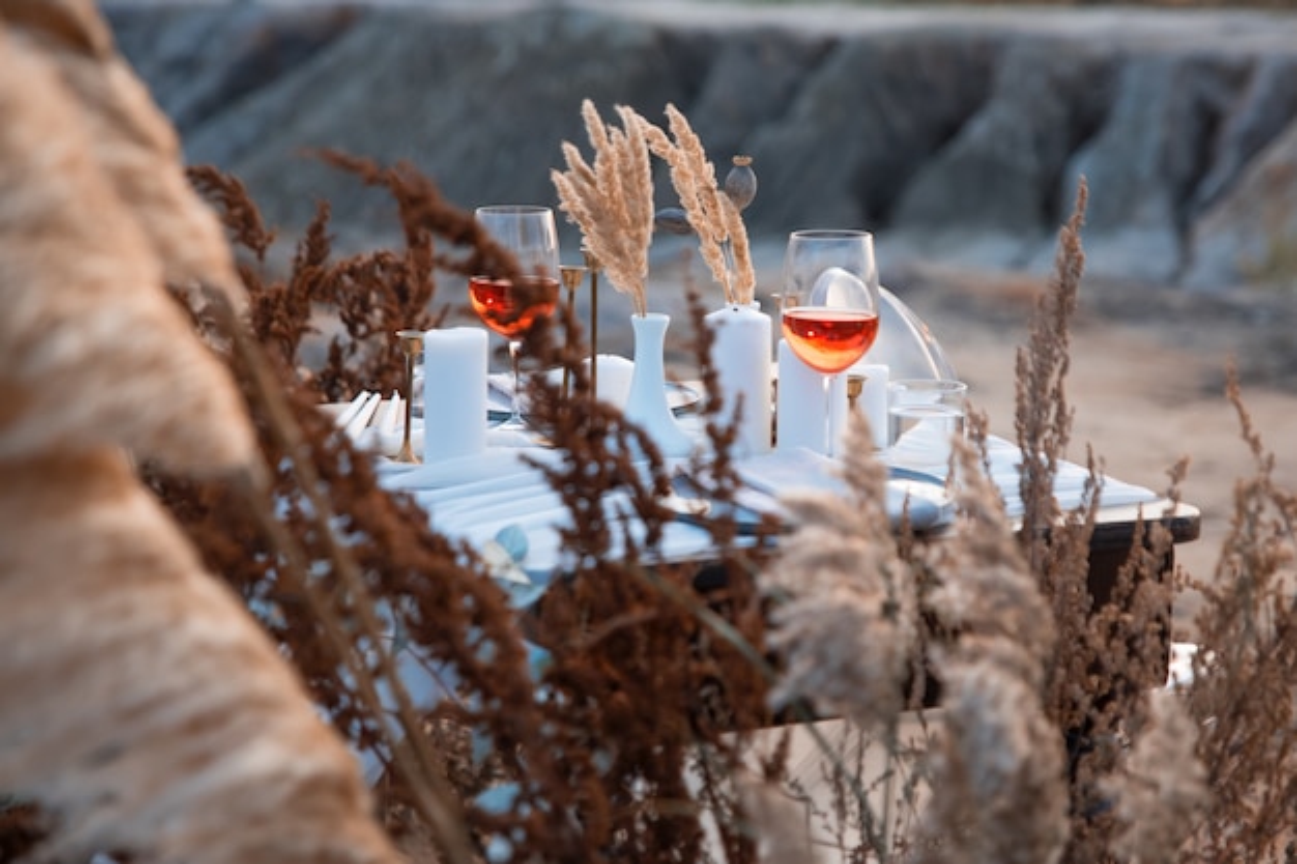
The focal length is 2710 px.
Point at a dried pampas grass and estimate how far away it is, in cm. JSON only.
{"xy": [612, 199], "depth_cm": 249.9}
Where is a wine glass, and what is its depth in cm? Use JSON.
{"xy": [829, 303], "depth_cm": 263.9}
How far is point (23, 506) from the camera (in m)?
1.317
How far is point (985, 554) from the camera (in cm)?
151.7
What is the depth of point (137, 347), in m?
1.306
